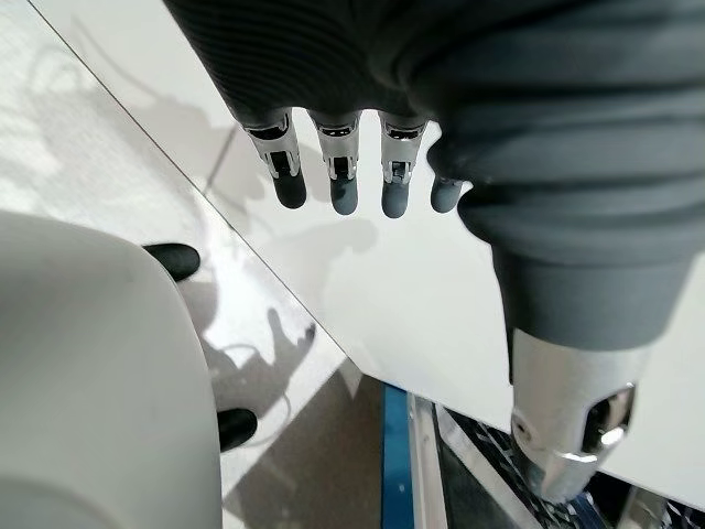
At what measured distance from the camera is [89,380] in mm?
115

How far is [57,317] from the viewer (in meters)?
0.121

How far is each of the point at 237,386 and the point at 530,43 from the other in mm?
671

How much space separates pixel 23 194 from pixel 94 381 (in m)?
0.584

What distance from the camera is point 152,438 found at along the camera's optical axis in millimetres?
125

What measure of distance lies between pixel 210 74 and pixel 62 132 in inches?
25.03

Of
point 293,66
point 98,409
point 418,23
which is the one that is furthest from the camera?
point 98,409

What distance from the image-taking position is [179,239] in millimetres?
594

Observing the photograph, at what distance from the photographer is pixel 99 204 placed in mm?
543

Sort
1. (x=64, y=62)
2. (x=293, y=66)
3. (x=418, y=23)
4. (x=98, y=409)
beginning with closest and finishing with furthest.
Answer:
1. (x=418, y=23)
2. (x=293, y=66)
3. (x=98, y=409)
4. (x=64, y=62)

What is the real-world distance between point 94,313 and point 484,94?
150 millimetres

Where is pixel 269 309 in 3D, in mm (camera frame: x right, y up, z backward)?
(-175, -45, -646)

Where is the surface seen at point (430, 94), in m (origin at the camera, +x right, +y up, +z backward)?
(0.010, 0.029, -0.052)

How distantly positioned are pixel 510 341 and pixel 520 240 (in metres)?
0.023

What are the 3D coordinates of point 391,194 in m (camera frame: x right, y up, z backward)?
(0.015, 0.045, -0.170)

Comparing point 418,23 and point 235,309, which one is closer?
point 418,23

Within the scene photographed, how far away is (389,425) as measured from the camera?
522mm

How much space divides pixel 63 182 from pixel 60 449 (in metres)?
0.598

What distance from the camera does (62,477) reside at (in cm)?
9.5

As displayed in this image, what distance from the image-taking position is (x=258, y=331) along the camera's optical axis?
0.638 metres

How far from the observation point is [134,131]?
1.841ft

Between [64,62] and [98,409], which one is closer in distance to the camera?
[98,409]

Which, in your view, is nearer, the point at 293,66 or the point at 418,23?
the point at 418,23
